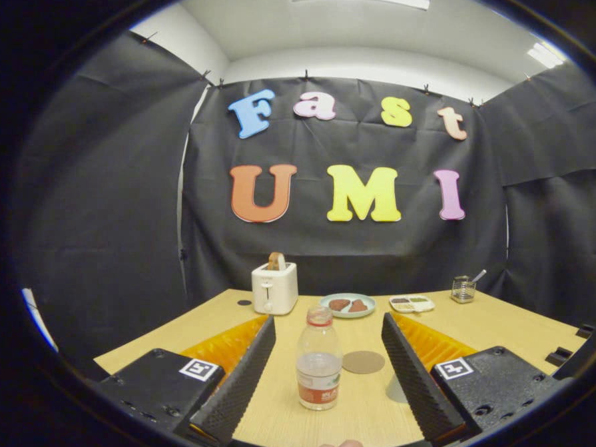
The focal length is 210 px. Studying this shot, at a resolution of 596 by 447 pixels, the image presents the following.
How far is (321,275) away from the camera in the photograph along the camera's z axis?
0.924 m

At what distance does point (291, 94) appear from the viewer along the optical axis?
1.020 meters

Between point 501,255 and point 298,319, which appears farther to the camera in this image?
point 501,255

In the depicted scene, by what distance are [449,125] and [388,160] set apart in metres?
0.563

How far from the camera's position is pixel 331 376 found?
0.221m

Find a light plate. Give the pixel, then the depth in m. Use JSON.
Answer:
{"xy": [344, 312], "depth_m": 0.642}

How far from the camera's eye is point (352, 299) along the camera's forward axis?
78.9cm

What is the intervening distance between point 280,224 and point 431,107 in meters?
1.225

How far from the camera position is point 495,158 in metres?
0.857

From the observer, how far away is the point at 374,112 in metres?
0.974

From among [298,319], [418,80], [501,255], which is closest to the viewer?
[298,319]

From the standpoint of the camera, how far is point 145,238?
74.6cm

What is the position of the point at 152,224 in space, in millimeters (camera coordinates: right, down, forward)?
(-651, -1, 784)

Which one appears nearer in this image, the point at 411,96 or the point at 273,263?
the point at 273,263

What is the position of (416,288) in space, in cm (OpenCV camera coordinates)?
(56.7, 36.7, 88.2)

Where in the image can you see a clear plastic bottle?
(318, 366)

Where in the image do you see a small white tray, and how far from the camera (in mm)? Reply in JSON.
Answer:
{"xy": [412, 304], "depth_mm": 668}

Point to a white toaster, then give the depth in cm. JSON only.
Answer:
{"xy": [274, 288], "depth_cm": 65.8}

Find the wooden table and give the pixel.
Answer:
(354, 412)

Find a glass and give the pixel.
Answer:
(463, 290)

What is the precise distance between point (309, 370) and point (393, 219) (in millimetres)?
853

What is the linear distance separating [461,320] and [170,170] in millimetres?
1386

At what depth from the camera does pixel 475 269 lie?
2.787ft
